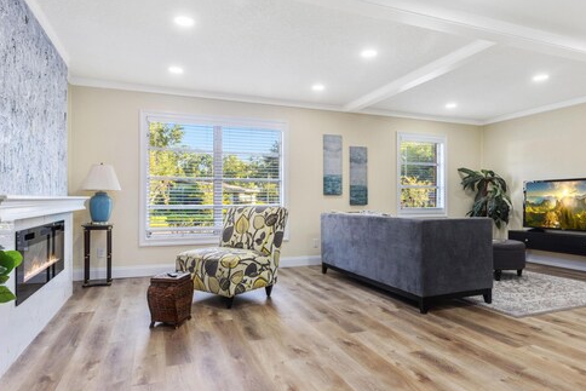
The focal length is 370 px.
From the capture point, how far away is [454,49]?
3670 millimetres

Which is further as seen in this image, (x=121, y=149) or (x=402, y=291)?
(x=121, y=149)

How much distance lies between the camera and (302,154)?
566cm

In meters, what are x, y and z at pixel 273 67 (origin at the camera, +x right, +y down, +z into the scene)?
(-0.22, -1.44, 4.15)

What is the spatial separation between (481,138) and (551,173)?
5.04ft

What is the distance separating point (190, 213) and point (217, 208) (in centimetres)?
37

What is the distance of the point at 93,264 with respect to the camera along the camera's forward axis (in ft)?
15.0

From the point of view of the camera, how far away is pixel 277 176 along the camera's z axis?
5589mm

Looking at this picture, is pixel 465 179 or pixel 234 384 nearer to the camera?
pixel 234 384

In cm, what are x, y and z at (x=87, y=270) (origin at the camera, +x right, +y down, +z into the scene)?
(-236, 86, 429)

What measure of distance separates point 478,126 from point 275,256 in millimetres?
5210

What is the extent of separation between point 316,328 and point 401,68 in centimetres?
303

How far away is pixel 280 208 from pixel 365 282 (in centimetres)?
131

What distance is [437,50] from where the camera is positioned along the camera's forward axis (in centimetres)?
369

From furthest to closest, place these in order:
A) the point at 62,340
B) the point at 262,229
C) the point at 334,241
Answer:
the point at 334,241, the point at 262,229, the point at 62,340

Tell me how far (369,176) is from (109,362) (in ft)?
15.3

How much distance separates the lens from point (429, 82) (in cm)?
463

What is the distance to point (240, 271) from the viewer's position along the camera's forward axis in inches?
138

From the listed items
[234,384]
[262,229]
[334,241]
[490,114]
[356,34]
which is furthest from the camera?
[490,114]

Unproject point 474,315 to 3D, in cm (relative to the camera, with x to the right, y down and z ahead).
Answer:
(159, 105, 320)

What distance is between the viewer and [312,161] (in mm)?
5739

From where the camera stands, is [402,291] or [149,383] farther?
[402,291]

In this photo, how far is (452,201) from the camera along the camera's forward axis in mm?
6719
